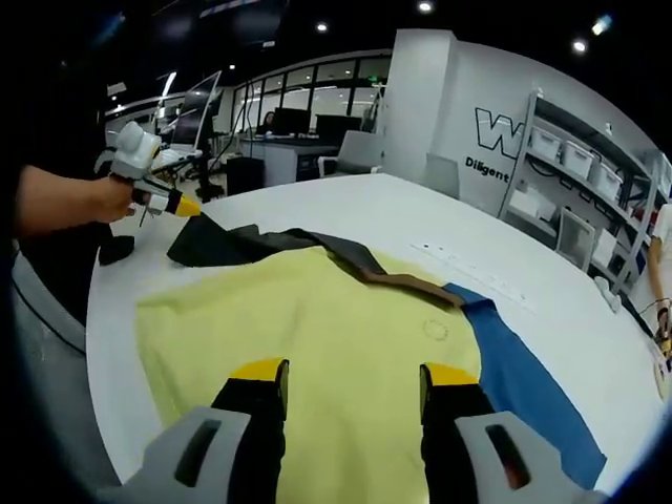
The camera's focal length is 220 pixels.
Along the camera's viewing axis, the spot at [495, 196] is 197.8 cm out.
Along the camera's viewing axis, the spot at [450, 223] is 58.6 cm out.
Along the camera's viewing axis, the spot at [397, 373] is 19.1 cm out.
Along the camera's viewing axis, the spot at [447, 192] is 175.3 cm out.
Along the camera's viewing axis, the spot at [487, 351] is 21.8 cm out.
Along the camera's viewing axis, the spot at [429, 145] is 200.2 cm out.
